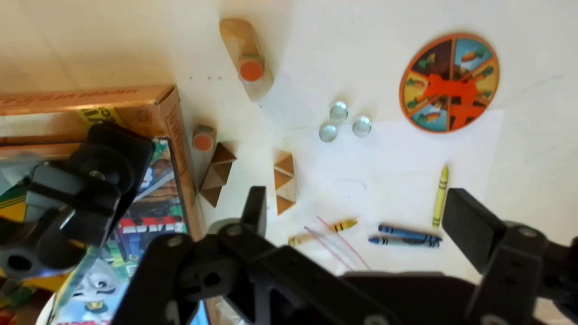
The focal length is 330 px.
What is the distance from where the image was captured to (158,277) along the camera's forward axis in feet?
0.298

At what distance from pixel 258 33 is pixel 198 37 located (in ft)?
0.170

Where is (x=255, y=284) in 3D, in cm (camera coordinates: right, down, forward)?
(-1.0, 3.5, 9.5)

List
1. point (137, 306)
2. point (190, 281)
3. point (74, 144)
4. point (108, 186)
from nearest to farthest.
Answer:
point (137, 306) → point (190, 281) → point (108, 186) → point (74, 144)

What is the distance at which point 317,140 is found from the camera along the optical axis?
1.107 feet

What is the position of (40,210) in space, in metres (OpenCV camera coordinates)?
(-0.143, 0.026, 0.189)

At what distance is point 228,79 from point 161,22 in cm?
7.0

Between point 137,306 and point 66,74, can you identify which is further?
point 66,74

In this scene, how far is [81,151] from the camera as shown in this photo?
8.86 inches

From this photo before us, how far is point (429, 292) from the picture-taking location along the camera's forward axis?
3.48 inches

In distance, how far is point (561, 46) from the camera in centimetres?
31.1

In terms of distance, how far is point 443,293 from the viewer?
88 mm

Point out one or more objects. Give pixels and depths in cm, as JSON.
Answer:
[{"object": "round spinner disc", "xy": [450, 83], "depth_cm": 32.0}]

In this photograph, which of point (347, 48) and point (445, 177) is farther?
point (445, 177)

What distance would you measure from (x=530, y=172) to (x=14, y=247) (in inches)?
17.89

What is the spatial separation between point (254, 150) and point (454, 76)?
0.207m

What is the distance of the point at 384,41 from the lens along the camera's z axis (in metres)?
0.296
